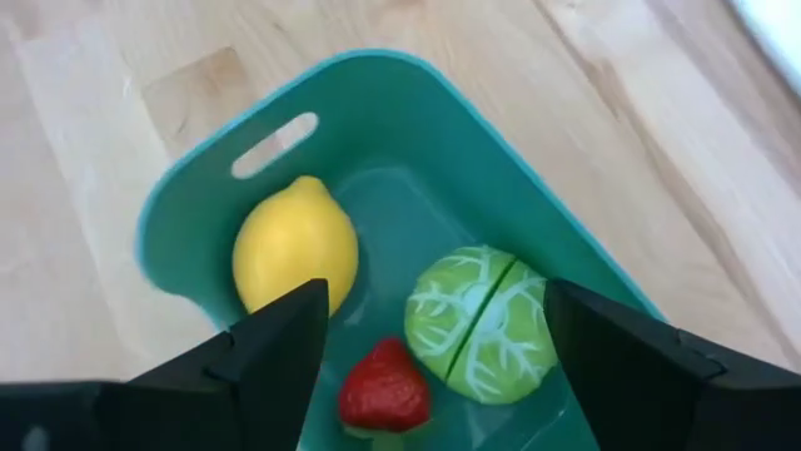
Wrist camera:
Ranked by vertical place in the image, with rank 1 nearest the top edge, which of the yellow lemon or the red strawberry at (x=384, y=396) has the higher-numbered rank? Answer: The red strawberry.
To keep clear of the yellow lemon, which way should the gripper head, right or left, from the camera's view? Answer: Right.
